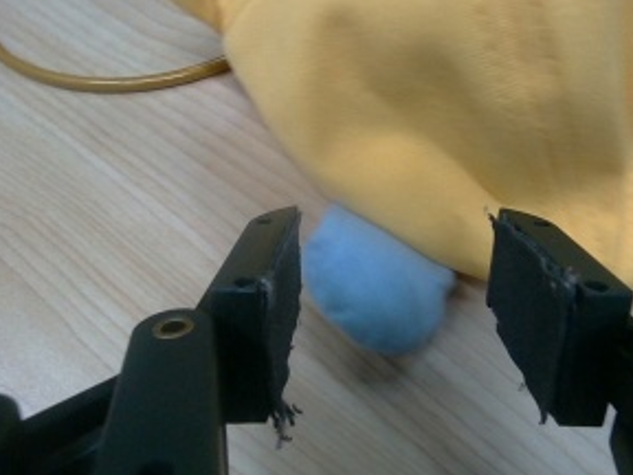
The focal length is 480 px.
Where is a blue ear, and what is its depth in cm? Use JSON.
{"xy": [379, 286], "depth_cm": 12.7}
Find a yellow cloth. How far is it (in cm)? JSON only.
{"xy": [581, 93], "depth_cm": 11.2}
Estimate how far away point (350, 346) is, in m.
0.140
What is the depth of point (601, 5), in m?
0.105
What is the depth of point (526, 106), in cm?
11.5
